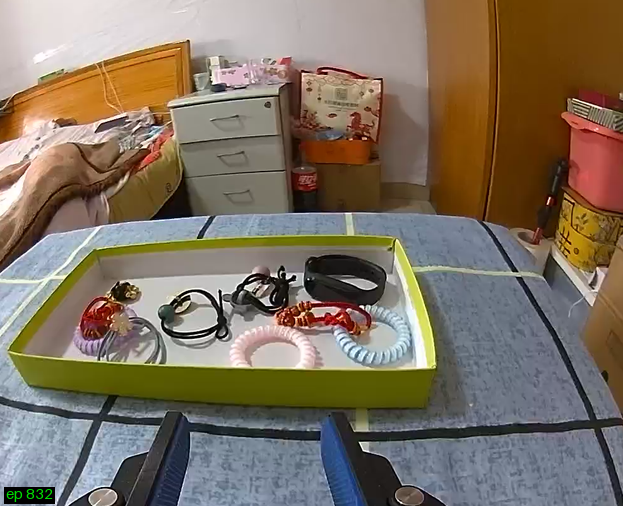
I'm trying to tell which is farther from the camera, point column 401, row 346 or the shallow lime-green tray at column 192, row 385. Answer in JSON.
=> {"estimate": "point column 401, row 346"}
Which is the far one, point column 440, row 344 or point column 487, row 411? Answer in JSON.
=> {"estimate": "point column 440, row 344"}
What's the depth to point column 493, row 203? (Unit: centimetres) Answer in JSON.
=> {"estimate_cm": 102.1}
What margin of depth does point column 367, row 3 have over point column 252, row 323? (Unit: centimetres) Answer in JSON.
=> {"estimate_cm": 119.7}
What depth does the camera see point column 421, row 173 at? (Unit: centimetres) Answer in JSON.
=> {"estimate_cm": 181.9}
